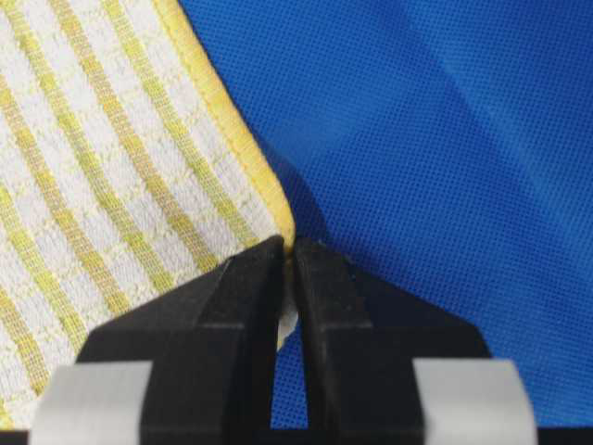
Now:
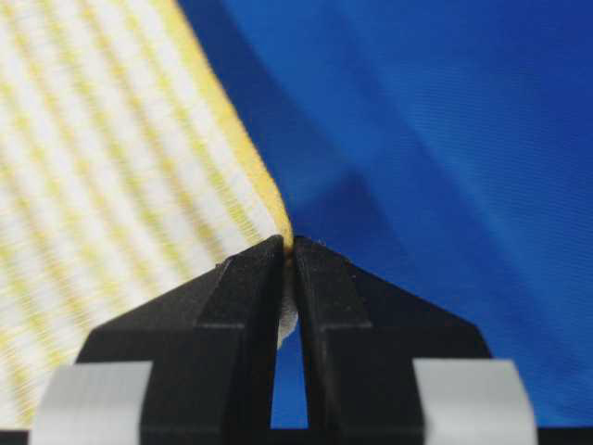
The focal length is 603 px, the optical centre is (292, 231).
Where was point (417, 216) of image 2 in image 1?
[436, 183]
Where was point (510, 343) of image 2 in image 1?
[548, 338]
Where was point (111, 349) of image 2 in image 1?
on the gripper
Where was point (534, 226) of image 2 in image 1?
[579, 195]
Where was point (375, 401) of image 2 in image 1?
on the gripper
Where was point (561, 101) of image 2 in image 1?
out of view
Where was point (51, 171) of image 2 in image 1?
out of view
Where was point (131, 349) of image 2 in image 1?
on the gripper
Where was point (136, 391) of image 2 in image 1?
on the gripper
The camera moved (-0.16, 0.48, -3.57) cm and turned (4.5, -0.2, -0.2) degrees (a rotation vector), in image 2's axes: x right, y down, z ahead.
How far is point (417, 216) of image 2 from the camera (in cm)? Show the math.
In image 1: (436, 183)
Lens distortion: small
Corrected for the turn = (436, 183) rotated by (-4.5, 0.2, 0.2) degrees = (438, 231)
Shift in x = 438 − 417 = 21 px
Pixels from centre = 438 − 292 = 146 px
Depth = (focal length × move right − pixels from centre × move ahead) ÷ shift = (603 × (-0.16) − 146 × (-3.57)) ÷ 21 = (-96.48 − (-521.22)) ÷ 21 = 424.74 ÷ 21 = 20.2 cm
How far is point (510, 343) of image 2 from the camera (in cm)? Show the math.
In image 1: (548, 338)
Lens distortion: small
Corrected for the turn = (548, 338) rotated by (-4.5, 0.2, 0.2) degrees = (554, 389)
Shift in y = 389 − 343 = 46 px
Pixels from centre = 389 − 231 = 158 px
Depth = (focal length × move down − pixels from centre × move ahead) ÷ shift = (603 × 0.48 − 158 × (-3.57)) ÷ 46 = (289.44 − (-564.06)) ÷ 46 = 853.5 ÷ 46 = 18.6 cm
